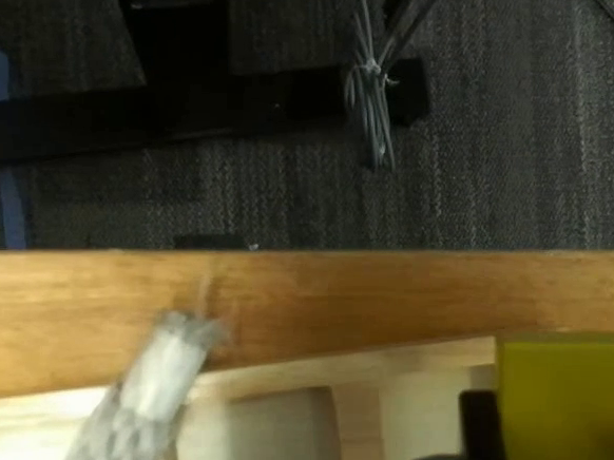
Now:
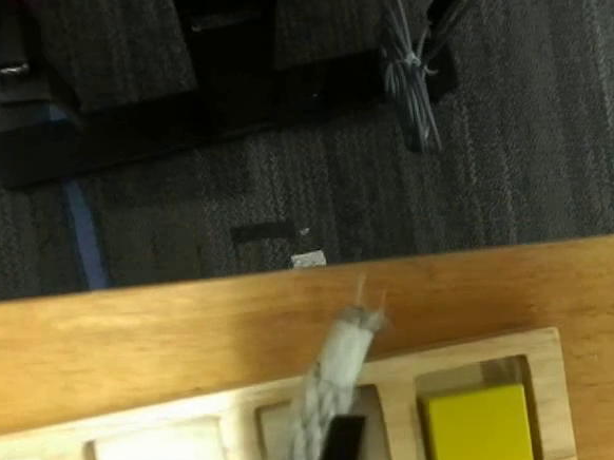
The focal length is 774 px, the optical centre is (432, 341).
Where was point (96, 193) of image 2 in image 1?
[31, 184]
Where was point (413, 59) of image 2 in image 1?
[373, 66]
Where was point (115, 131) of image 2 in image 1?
[58, 120]
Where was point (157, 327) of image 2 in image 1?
out of view
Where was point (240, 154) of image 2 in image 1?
[192, 159]
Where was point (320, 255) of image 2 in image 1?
hidden
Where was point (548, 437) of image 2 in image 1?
out of view
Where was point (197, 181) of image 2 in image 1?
[144, 183]
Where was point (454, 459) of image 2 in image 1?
out of view
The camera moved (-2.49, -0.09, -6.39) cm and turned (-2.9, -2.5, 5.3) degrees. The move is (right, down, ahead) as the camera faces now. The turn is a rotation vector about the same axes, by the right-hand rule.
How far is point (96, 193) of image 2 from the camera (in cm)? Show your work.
Match in image 1: (31, 184)
Lens distortion: small
Corrected for the turn = (31, 184) rotated by (2.9, 2.5, -5.3) degrees = (55, 183)
Disparity in x = 55 - 96 = -41 px
Pixels from centre = 55 - 432 = -377 px
Depth = (focal length × move right - pixels from centre × move ahead) / disparity = (774 × (-2.49) - (-377) × (-6.39)) / (-41) = (-1927.26 - 2409.03) / (-41) = -4336.29 / (-41) = 105.8 cm
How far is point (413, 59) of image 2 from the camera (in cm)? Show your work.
Match in image 1: (373, 66)
Lens distortion: small
Corrected for the turn = (373, 66) rotated by (2.9, 2.5, -5.3) degrees = (379, 27)
Disparity in x = 379 - 413 = -34 px
Pixels from centre = 379 - 432 = -53 px
Depth = (focal length × move right - pixels from centre × move ahead) / disparity = (774 × (-2.49) - (-53) × (-6.39)) / (-34) = (-1927.26 - 338.67) / (-34) = -2265.93 / (-34) = 66.6 cm
